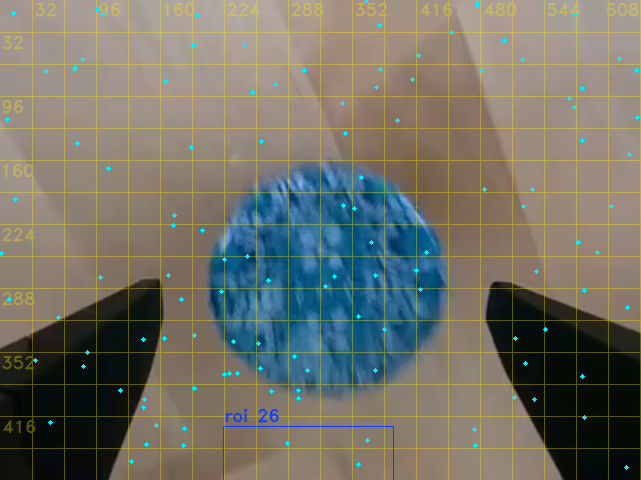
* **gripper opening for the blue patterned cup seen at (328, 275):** 0.061 metres.
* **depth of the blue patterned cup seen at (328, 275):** 0.115 metres.
